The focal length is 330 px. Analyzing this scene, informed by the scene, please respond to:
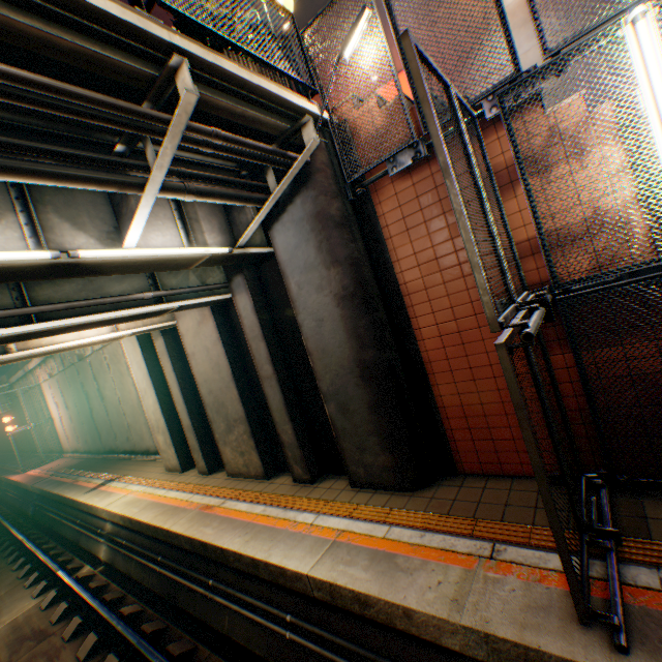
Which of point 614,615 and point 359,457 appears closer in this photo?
point 614,615

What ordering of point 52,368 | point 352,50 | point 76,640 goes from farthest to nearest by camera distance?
point 52,368, point 76,640, point 352,50

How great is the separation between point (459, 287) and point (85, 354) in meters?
16.8

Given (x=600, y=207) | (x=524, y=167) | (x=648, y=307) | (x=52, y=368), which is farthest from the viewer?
(x=52, y=368)

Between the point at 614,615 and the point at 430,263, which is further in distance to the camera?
the point at 430,263

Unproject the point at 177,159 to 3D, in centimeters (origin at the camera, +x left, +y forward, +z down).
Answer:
(224, 483, -250)

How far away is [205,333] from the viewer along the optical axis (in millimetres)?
7781

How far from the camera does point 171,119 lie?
3375mm

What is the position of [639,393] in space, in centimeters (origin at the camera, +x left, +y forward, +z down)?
(-340, 364, 69)

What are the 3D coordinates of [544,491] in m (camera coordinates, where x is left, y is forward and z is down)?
(-1.67, 2.59, 1.26)

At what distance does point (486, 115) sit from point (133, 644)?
9.41 metres

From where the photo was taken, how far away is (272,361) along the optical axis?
658 centimetres

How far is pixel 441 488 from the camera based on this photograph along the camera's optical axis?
515cm

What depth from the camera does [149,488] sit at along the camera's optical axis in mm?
9555

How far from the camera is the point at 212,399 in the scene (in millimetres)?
8219

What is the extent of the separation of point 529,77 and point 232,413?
7.78m

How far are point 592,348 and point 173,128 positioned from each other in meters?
5.23

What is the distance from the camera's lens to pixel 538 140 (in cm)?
389

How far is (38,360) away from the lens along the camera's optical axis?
19656mm

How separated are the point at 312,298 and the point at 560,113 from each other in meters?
3.95

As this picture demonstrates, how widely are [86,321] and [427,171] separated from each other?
18.0 feet

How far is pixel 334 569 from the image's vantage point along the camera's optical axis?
4.22m

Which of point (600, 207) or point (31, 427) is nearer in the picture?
point (600, 207)
